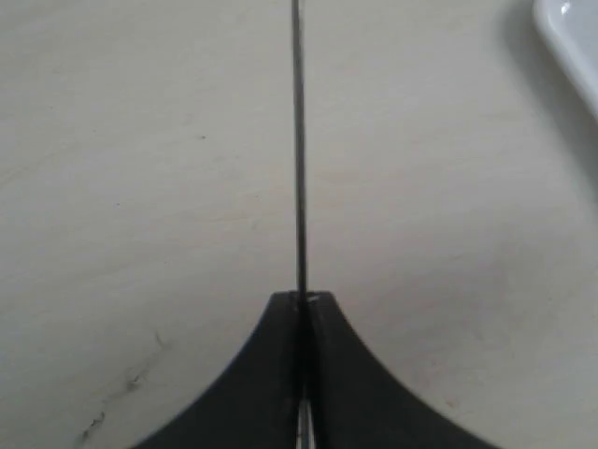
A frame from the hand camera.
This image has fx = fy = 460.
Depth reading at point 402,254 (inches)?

8.6 in

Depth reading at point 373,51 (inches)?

10.2 in

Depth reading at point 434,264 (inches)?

8.5 in

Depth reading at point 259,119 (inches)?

10.0 in

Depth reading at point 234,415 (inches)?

2.6 in

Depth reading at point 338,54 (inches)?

10.3 in

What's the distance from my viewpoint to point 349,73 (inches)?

10.1 in

